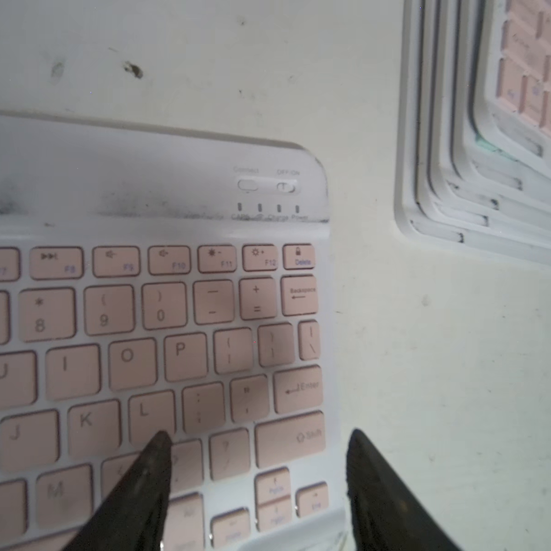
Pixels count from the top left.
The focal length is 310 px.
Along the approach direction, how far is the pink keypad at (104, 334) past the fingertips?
0.014 m
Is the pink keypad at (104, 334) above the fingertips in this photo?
Yep
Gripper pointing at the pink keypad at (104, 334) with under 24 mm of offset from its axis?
Nope
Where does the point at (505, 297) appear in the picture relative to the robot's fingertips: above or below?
Above
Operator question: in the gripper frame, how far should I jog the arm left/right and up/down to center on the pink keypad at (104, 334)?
Left 0.047 m, up 0.029 m
